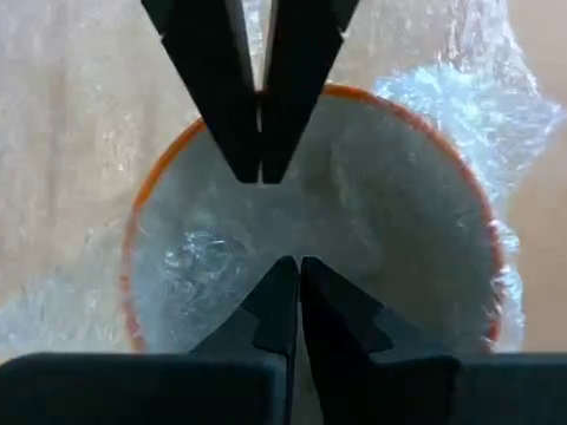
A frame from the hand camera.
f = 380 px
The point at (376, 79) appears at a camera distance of 17.0 cm.
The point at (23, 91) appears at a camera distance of 18.1 cm.
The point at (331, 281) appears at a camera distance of 8.8 cm.
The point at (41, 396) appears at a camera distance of 3.5 cm.
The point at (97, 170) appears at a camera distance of 17.8 cm.
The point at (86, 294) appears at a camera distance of 17.5 cm.
